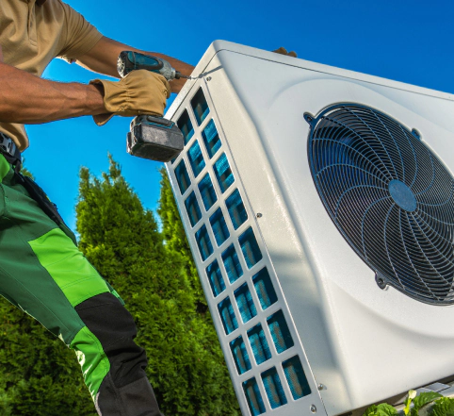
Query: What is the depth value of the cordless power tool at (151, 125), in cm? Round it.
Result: 146 centimetres.
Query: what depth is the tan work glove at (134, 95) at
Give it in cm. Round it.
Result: About 147 centimetres from the camera.
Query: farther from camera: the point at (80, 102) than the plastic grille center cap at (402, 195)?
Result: no
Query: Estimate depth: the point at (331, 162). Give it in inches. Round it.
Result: Estimated at 65 inches.
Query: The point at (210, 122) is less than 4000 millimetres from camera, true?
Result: yes
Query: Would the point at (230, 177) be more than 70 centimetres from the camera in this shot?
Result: yes
